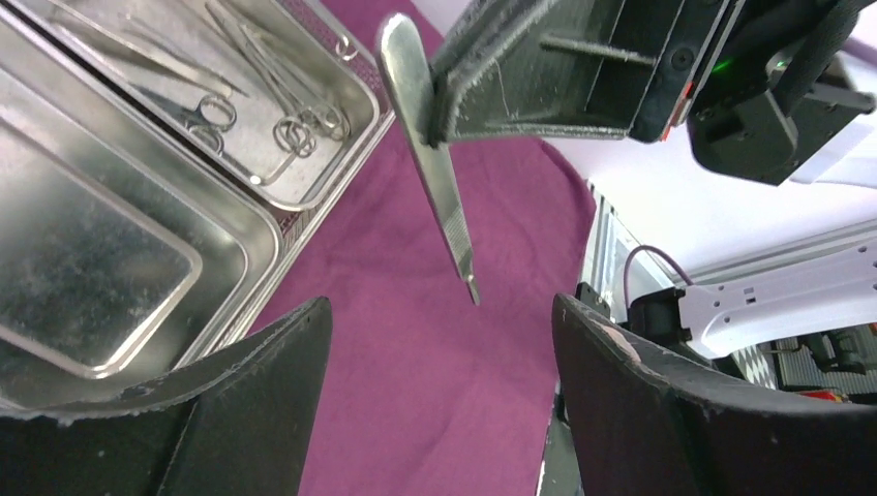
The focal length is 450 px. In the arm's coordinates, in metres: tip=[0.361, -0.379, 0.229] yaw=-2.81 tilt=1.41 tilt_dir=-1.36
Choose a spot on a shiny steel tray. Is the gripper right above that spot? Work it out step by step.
Shiny steel tray: pixel (98, 271)
Spot straight below the gripper: (247, 393)
Error right in the picture ≈ -0.099 m
Error up in the picture ≈ 0.059 m
Picture right, in the arm's axes = (cos(yaw), sin(yaw)) = (cos(-2.81), sin(-2.81)) = (-0.946, -0.326)
Picture up, in the arm's axes = (-sin(yaw), cos(yaw)) = (0.326, -0.946)
Move = error right × picture right + error up × picture up = -0.099 × (-0.946, -0.326) + 0.059 × (0.326, -0.946) = (0.113, -0.024) m
Target = tip + move = (0.361, -0.379) + (0.113, -0.024) = (0.474, -0.403) m
Length of the move = √(0.113² + (-0.024)²) = 0.116 m
Lined up (within 0.02 m)? 0.116 ≥ 0.02, so no
